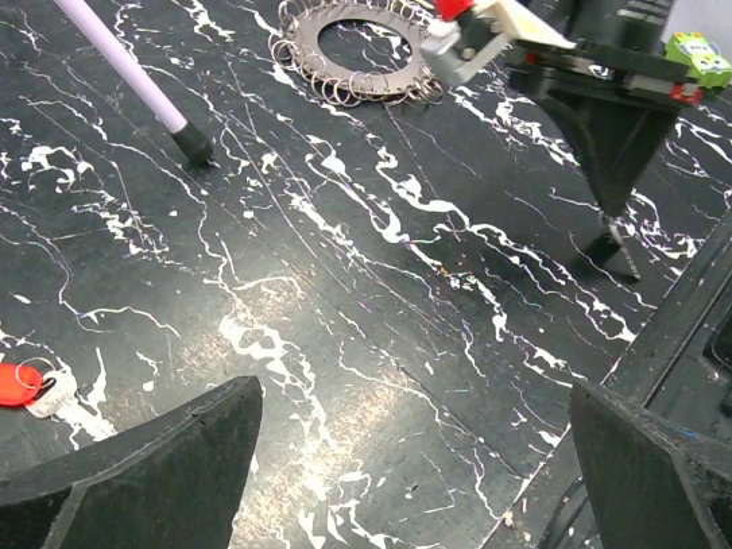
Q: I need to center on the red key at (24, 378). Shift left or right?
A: left
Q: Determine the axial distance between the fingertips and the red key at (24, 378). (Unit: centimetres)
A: 7.8 centimetres
